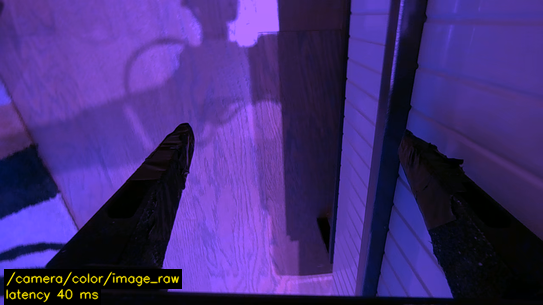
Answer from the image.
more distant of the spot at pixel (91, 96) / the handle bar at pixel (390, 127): spot at pixel (91, 96)
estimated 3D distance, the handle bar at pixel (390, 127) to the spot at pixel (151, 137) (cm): 36.7
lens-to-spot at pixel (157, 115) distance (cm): 40.9
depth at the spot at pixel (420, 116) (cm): 14.9
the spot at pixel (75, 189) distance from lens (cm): 45.2
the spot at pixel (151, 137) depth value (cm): 42.2
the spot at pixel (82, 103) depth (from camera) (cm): 39.1
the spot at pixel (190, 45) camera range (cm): 36.9
